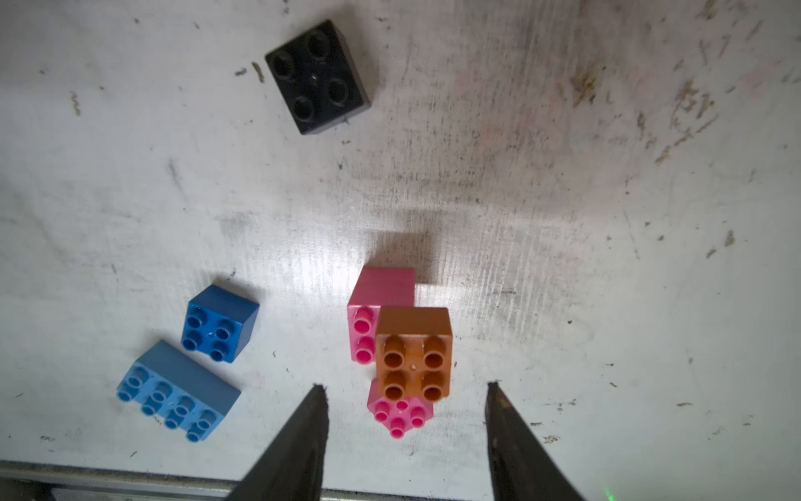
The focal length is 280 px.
Would the pink brick at x=404, y=414 lead if the orange lego brick at x=413, y=331 and the pink brick at x=404, y=414 got reeled in toward the camera together? Answer in JSON.
=> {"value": "no"}
If y counts upward from the bottom of the image, does max(y of the orange lego brick at x=413, y=331, y of the pink brick at x=404, y=414) equal the y of the orange lego brick at x=413, y=331? Answer in JSON.
=> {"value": "yes"}
First claim: the pink brick at x=404, y=414 is nearer the camera than the orange lego brick at x=413, y=331. Second claim: the orange lego brick at x=413, y=331 is nearer the camera than the pink brick at x=404, y=414. Which is true, the first claim or the second claim? Answer in JSON.
=> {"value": "the second claim"}
